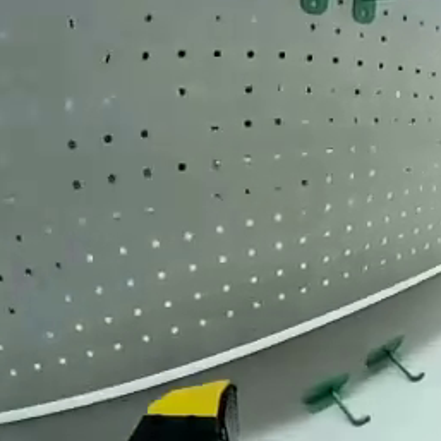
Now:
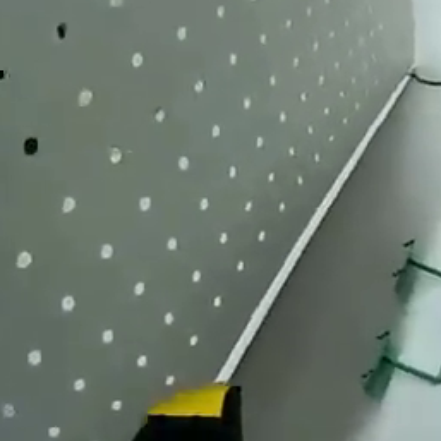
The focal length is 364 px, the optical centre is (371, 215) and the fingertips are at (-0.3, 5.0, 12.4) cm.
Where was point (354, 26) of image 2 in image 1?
[428, 192]
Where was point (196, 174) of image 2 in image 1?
[251, 233]
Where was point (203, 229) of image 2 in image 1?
[242, 265]
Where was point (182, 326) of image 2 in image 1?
[197, 309]
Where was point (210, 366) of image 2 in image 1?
[199, 346]
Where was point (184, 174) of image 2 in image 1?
[243, 228]
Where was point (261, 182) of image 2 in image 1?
[294, 265]
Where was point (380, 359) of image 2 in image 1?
[327, 391]
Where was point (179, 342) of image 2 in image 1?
[189, 316]
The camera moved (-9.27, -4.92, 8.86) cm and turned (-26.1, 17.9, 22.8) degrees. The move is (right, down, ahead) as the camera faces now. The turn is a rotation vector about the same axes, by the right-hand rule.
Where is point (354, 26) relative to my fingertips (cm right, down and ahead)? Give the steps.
Match in image 1: (428, 192)
Lens distortion: large, but it mostly cancels out here
Corrected for the turn = (428, 192) rotated by (26.1, -17.9, -22.8) degrees = (261, 10)
Disparity in x = 261 - 354 = -93 px
Pixels from centre = 261 - 371 = -110 px
Depth = (focal length × move right - pixels from centre × move ahead) / disparity = (364 × (-9.27) - (-110) × 8.86) / (-93) = (-3374.28 - (-974.6)) / (-93) = -2399.68 / (-93) = 25.8 cm
Right of the camera ≈ -1.4 cm
Down from the camera ≈ -14.8 cm
From the fingertips = (right, down, depth) - fingertips = (-1.4, -14.8, 25.8) - (-0.3, 5.0, 12.4) = (-1.1, -19.8, 13.4) cm
Between the fingers? no
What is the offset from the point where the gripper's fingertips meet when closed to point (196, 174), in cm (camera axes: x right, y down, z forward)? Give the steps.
Match in image 1: (251, 233)
Lens distortion: too large to triangulate
Estimated depth ≈ 15.2 cm
Right of the camera ≈ -8.0 cm
Down from the camera ≈ -1.9 cm
From the fingertips = (right, down, depth) - fingertips = (-8.0, -1.9, 15.2) - (-0.3, 5.0, 12.4) = (-7.7, -6.9, 2.8) cm
Between the fingers? no
